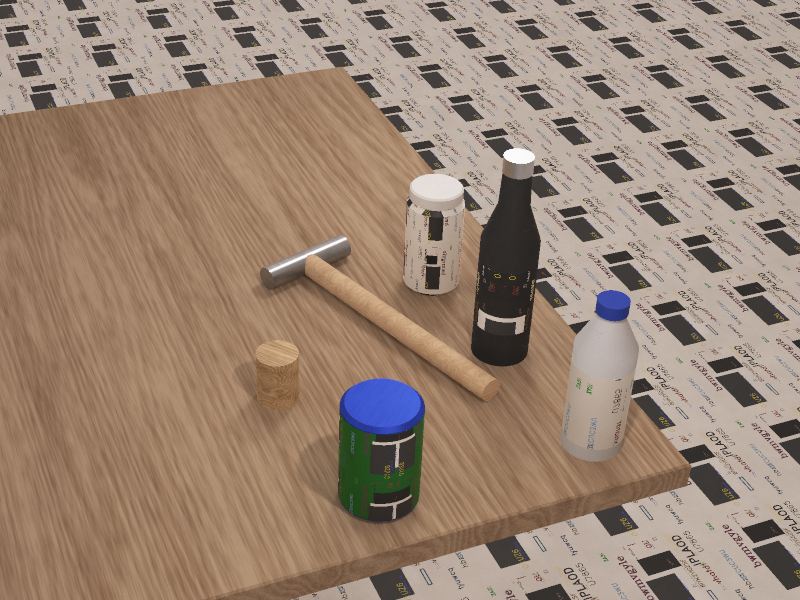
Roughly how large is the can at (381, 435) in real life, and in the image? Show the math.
Physical size ≈ 12.6 cm
Endpoints: (380, 521), (382, 379)
Apparent size = √((382 − 380)² + (521 − 379)²) = 142 px
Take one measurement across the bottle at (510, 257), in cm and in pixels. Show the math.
Physical size ≈ 5.9 cm
Endpoints: (479, 254), (538, 260)
Apparent size = √((538 − 479)² + (260 − 254)²) = 59 px
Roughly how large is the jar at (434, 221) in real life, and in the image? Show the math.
Physical size ≈ 13.4 cm
Endpoints: (431, 295), (437, 174)
Apparent size = √((437 − 431)² + (295 − 174)²) = 121 px
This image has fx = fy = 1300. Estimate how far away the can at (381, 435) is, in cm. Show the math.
Depth = focal length × physical size ÷ apparent size = 1300 × 12.6 ÷ 142 = 115.4 cm
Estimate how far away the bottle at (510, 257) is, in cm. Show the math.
Depth = focal length × physical size ÷ apparent size = 1300 × 5.9 ÷ 59 = 130.0 cm
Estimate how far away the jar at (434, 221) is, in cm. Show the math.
Depth = focal length × physical size ÷ apparent size = 1300 × 13.4 ÷ 121 = 144.0 cm
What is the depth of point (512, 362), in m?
1.352
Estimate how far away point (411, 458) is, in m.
1.128
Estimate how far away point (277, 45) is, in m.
3.854
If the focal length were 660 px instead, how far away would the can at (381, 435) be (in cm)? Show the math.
Depth = focal length × physical size ÷ apparent size = 660 × 12.6 ÷ 142 = 58.6 cm
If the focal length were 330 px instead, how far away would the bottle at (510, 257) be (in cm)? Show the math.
Depth = focal length × physical size ÷ apparent size = 330 × 5.9 ÷ 59 = 33.0 cm
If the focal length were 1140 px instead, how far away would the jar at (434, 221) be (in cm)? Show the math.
Depth = focal length × physical size ÷ apparent size = 1140 × 13.4 ÷ 121 = 126.2 cm
